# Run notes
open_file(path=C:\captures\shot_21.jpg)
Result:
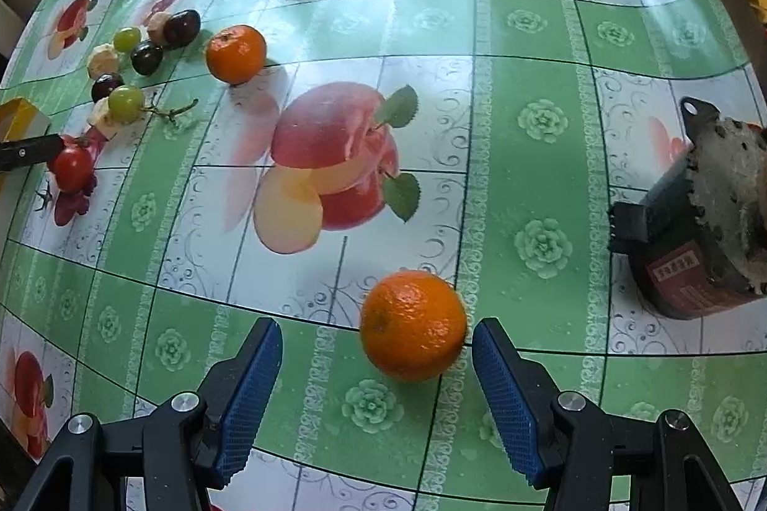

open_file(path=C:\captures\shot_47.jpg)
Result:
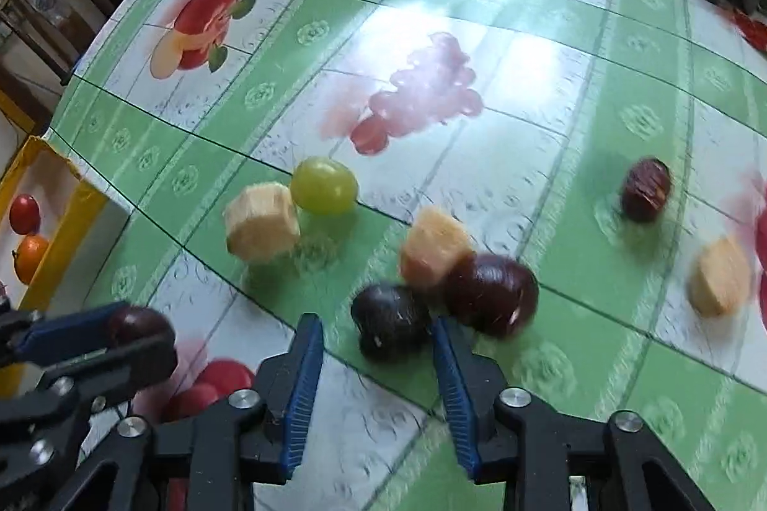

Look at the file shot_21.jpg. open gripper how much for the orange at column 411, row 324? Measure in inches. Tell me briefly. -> Approximately 1.3 inches.
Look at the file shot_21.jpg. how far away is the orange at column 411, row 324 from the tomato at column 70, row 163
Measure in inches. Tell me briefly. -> About 9.6 inches apart.
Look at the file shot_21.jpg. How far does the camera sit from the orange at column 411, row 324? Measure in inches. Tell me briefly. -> 4.2 inches.
